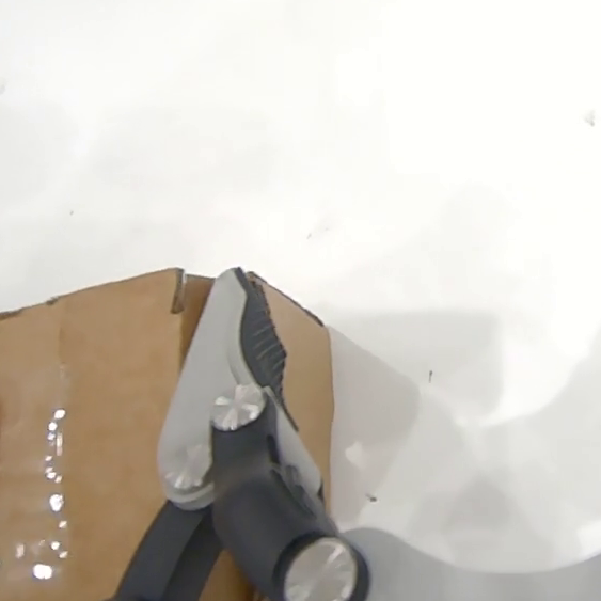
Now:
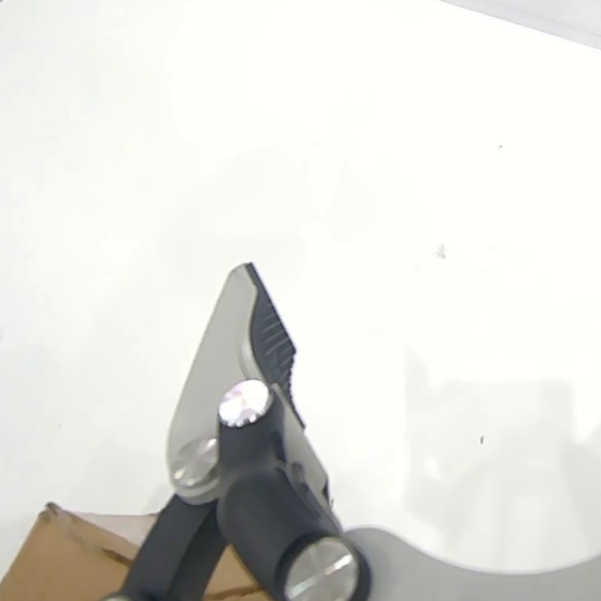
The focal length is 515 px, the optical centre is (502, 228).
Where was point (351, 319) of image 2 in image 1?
[472, 169]
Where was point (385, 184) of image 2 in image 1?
[528, 25]
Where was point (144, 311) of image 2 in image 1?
[203, 99]
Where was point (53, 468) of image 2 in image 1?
[54, 263]
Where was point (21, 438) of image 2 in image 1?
[14, 218]
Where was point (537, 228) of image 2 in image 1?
out of view
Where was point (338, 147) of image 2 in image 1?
out of view
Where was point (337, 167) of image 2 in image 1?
out of view
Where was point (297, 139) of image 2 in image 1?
out of view
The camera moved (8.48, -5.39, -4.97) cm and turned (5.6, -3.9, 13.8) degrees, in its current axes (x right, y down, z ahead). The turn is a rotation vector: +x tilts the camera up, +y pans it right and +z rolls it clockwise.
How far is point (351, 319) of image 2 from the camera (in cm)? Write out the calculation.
Match in image 1: (472, 169)
Lens distortion: small
With the camera's turn undone = (472, 169) rotated by (-5.6, 3.9, -13.8) degrees = (500, 224)
Parallax in x = 500 - 351 = 149 px
Pixels from centre = 500 - 502 = -2 px
Depth = (focal length · move right - pixels from centre · move ahead) / parallax = (515 · 8.48 - (-2) · (-4.97)) / 149 = (4367.2 - 9.94) / 149 = 4357.26 / 149 = 29.2 cm
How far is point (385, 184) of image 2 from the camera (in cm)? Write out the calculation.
Match in image 1: (528, 25)
Lens distortion: small
With the camera's turn undone = (528, 25) rotated by (-5.6, 3.9, -13.8) degrees = (520, 76)
Parallax in x = 520 - 385 = 135 px
Pixels from centre = 520 - 502 = 18 px
Depth = (focal length · move right - pixels from centre · move ahead) / parallax = (515 · 8.48 - 18 · (-4.97)) / 135 = (4367.2 - (-89.46)) / 135 = 4456.66 / 135 = 33.0 cm
